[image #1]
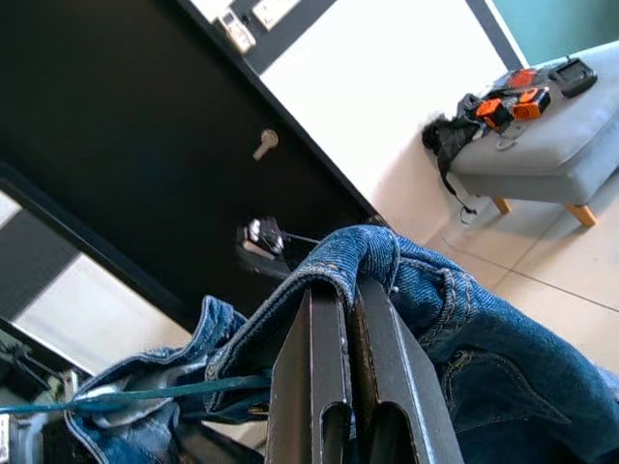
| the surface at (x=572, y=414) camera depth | 12.5 cm. |
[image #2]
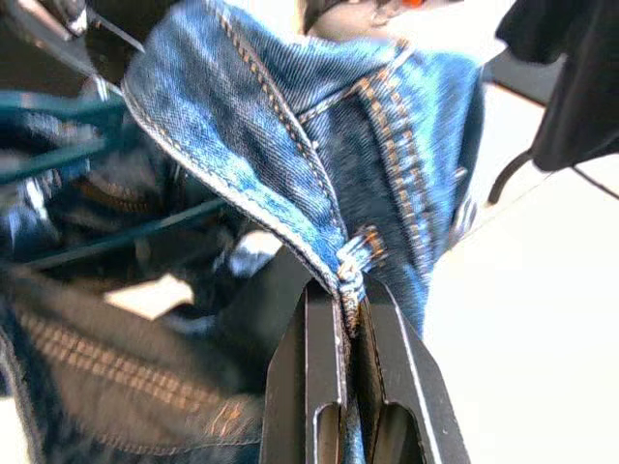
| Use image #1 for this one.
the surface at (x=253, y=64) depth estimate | 126.4 cm. |
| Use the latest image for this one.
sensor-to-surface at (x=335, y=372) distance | 6.7 cm. |
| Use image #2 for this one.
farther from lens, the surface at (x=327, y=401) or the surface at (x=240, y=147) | The surface at (x=240, y=147). |
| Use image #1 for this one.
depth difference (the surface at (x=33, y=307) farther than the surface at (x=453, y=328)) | 111.2 cm. |
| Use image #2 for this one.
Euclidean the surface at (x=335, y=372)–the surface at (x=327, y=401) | 0.6 cm. |
